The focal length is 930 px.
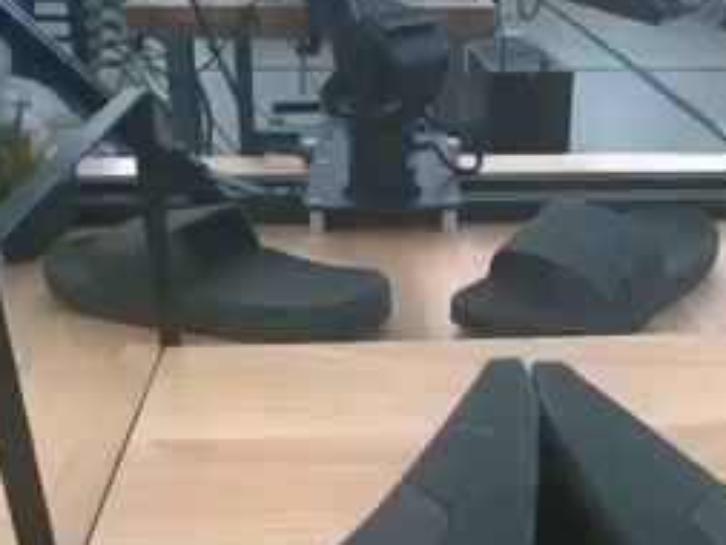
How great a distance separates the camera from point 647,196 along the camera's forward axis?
772 millimetres

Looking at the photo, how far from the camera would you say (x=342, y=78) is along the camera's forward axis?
73.9cm

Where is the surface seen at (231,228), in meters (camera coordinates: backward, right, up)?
(-0.628, -0.086, 0.030)

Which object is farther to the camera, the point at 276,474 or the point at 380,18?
the point at 380,18

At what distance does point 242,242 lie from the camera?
632 millimetres

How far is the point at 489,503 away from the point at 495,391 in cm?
2.5

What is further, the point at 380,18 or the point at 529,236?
the point at 380,18

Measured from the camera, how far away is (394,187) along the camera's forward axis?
0.755 metres

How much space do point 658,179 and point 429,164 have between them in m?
0.207

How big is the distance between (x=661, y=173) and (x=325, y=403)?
50.1 cm

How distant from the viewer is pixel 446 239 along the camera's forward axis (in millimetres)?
723

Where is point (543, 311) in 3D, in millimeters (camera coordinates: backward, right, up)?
(-547, 109, -23)

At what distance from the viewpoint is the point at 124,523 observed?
1.179 feet

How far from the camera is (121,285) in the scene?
0.590 meters

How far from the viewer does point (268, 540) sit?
1.131ft

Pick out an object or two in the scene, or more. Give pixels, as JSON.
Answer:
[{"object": "table", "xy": [297, 15]}]

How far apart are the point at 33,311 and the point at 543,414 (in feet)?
1.907

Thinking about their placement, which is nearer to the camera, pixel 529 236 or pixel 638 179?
pixel 529 236
